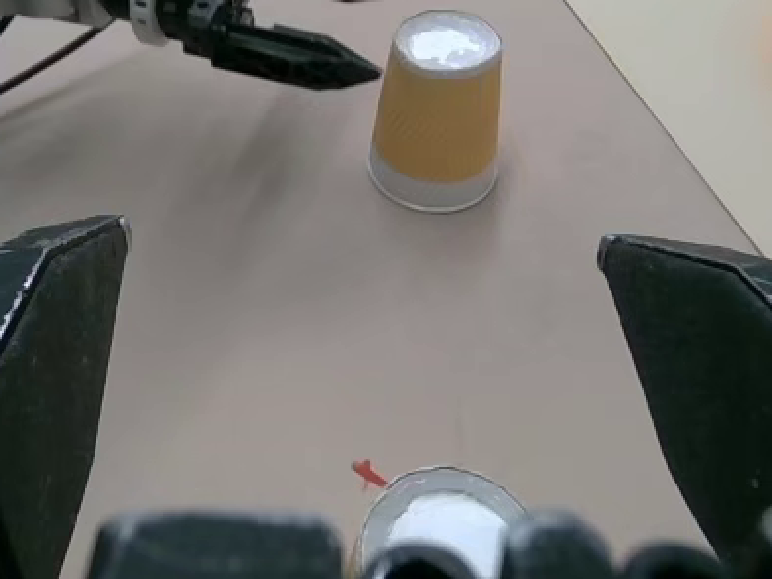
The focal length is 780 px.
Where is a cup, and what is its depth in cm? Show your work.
Pixel: (436, 130)
Edge pixels: (431, 211), (439, 13)
Apparent span = sqrt((439 - 431)^2 + (211 - 13)^2) = 198 px
Real span ≈ 9.9 cm
Distance = focal length * real span / apparent span = 780 * 9.9 / 198 = 39.0 cm
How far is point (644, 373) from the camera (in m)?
0.095
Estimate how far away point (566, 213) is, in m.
0.404
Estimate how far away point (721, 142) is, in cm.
44.0
